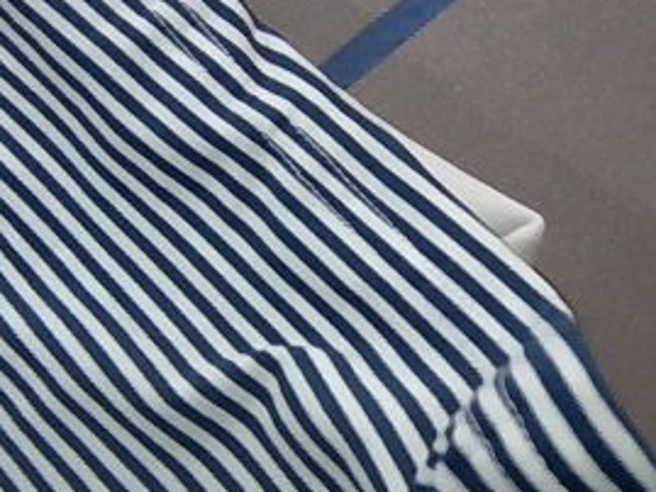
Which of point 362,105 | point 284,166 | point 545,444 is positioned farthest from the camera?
point 362,105

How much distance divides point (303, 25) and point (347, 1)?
12mm

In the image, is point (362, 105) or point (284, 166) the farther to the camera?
point (362, 105)

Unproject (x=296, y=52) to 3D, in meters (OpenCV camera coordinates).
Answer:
(-0.007, -0.044, 0.265)

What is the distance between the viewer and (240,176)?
0.25 metres

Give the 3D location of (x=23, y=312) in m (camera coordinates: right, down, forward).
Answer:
(-0.066, 0.015, 0.257)

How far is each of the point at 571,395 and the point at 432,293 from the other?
0.141 ft

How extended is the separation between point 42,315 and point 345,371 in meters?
0.07

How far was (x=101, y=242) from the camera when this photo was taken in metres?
0.26

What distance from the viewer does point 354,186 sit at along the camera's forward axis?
243 mm

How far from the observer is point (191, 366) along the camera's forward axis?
9.33 inches

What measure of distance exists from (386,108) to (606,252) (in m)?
0.06

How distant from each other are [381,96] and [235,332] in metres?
0.07

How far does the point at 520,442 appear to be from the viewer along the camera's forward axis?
0.19m

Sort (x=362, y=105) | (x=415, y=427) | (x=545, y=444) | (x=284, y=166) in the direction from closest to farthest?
(x=545, y=444), (x=415, y=427), (x=284, y=166), (x=362, y=105)

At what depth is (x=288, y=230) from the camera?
0.24 metres

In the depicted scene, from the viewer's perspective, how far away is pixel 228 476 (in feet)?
0.75

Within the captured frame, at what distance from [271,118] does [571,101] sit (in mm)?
68

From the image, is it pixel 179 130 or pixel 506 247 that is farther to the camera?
pixel 179 130

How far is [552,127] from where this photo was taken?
0.26 m

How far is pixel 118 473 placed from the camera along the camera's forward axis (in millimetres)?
238

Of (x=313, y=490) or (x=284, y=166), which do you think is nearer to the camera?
(x=313, y=490)

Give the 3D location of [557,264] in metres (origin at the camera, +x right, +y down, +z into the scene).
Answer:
(0.050, 0.004, 0.244)
